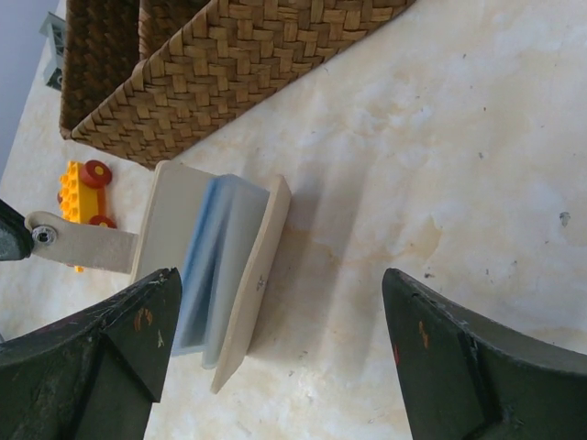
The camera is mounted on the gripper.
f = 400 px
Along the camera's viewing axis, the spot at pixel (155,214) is 18.7 cm out.
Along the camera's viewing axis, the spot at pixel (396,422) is 18.3 cm out.
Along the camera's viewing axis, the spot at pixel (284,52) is 23.8 cm out.
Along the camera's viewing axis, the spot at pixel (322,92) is 25.1 cm out.
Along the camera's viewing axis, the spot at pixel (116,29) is 36.7 cm out.
